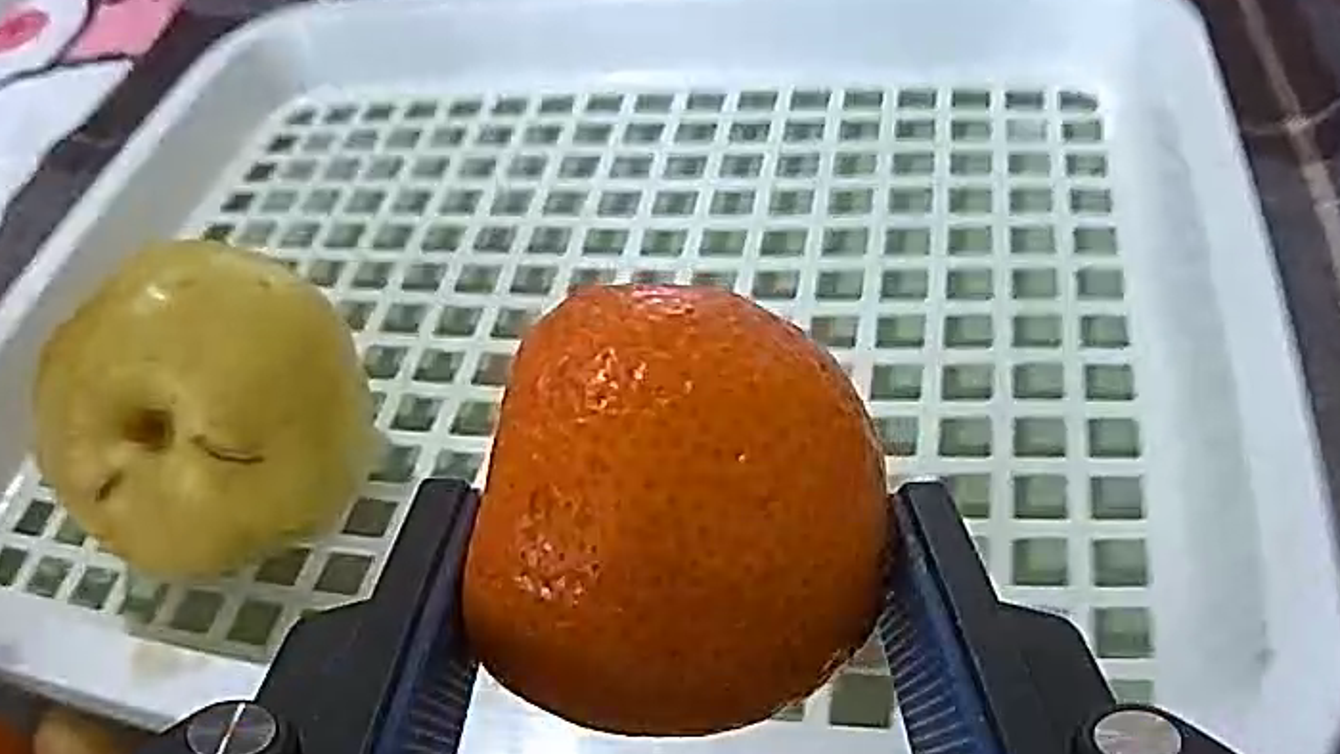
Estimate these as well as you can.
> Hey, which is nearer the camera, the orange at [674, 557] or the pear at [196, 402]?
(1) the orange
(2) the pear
(1) the orange
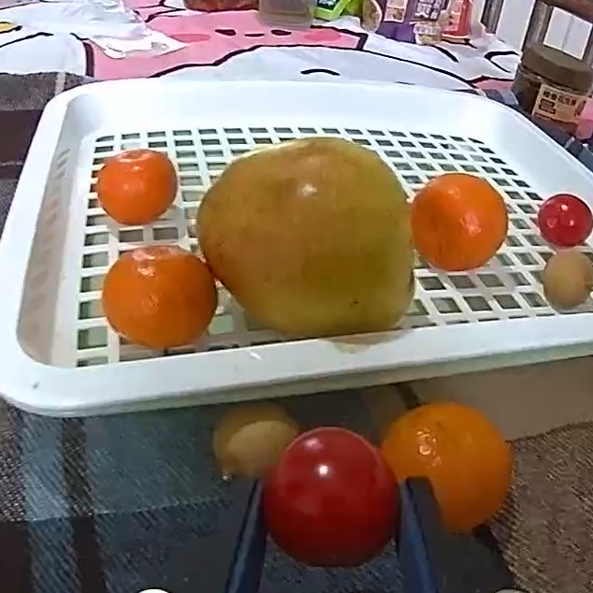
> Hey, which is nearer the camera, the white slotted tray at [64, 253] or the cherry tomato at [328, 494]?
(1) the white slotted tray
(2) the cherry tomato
(2) the cherry tomato
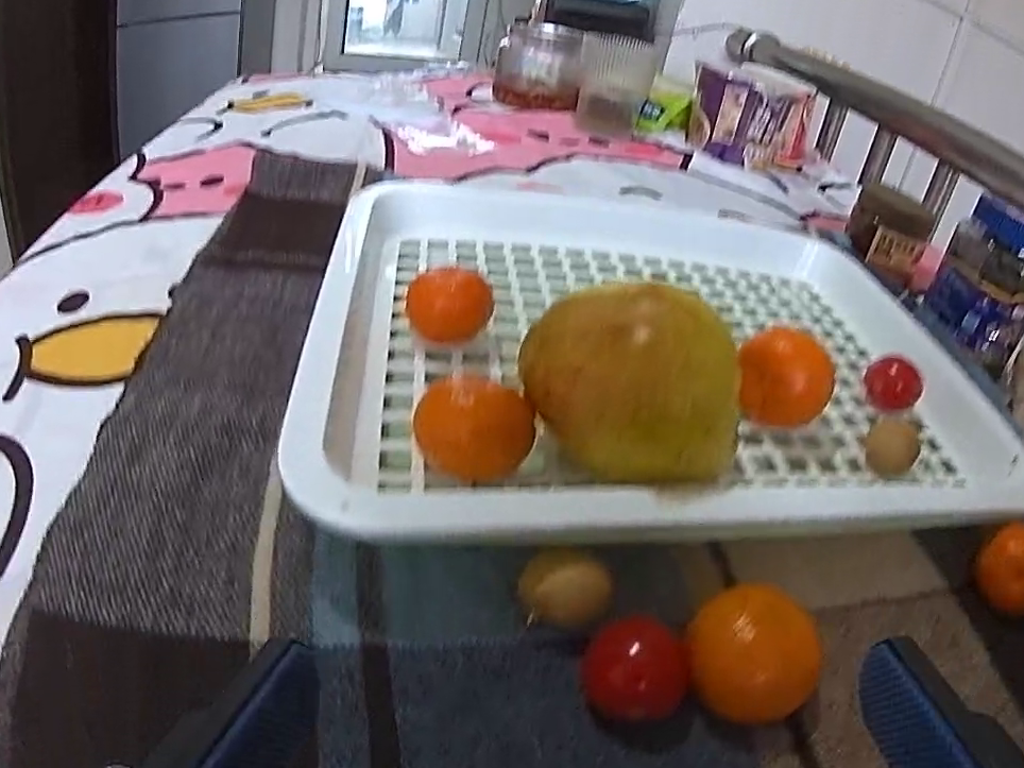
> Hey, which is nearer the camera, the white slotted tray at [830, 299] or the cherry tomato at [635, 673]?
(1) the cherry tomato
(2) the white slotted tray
(1) the cherry tomato
